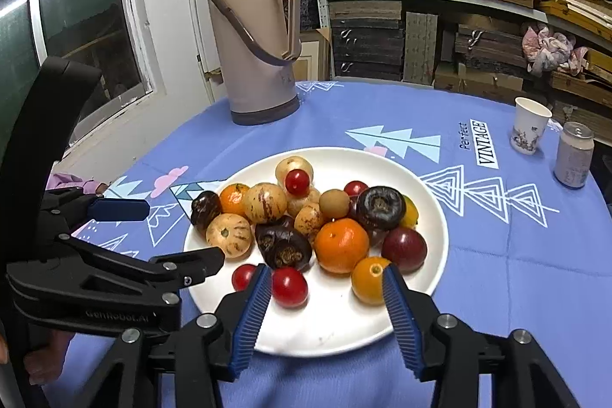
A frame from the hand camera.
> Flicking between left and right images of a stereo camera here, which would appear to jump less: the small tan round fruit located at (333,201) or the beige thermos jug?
the beige thermos jug
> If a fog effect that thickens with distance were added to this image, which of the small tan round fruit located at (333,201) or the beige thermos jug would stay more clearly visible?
the small tan round fruit
